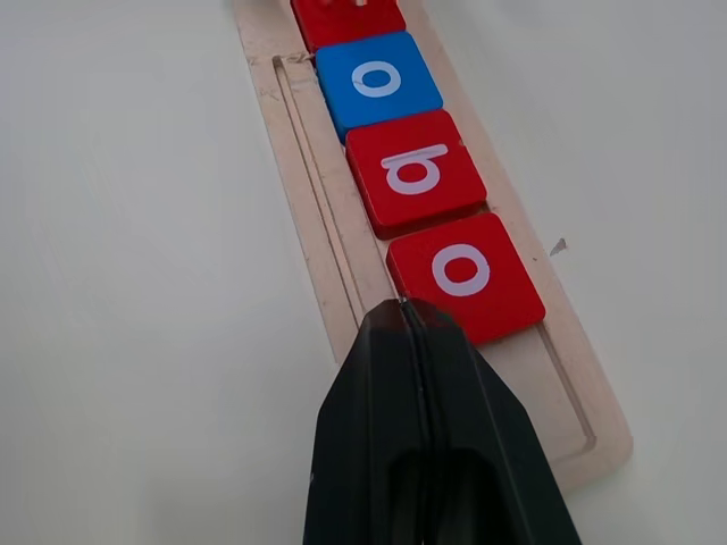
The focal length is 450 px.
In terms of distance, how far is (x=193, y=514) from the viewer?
3.94 inches

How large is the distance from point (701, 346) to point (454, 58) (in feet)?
0.371

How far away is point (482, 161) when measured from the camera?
0.128 metres

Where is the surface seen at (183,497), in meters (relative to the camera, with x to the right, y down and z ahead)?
(-0.040, 0.051, 0.101)

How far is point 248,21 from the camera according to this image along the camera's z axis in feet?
0.466

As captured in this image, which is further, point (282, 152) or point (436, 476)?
point (282, 152)

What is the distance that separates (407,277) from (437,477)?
0.186 feet

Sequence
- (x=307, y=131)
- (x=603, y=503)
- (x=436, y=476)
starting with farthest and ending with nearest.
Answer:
(x=307, y=131), (x=603, y=503), (x=436, y=476)

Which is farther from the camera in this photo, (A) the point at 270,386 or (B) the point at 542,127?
(B) the point at 542,127

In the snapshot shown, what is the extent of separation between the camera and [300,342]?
114 mm

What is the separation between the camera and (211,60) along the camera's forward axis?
0.464 ft

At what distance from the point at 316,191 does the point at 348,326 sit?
0.128 ft

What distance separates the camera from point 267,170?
0.129 metres

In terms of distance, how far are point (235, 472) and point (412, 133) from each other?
0.098m

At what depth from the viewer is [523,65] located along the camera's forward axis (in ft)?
0.489

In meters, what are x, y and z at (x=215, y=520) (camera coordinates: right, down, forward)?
(-0.032, 0.056, 0.100)

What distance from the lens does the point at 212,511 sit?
100mm

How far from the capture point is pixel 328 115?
0.130m

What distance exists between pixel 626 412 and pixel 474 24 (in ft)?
0.431

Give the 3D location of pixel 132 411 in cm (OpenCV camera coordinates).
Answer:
(-5.4, 3.3, 10.7)

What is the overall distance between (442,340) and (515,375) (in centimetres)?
4.6

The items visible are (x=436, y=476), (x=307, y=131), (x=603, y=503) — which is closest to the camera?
(x=436, y=476)

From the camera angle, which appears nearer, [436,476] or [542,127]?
[436,476]
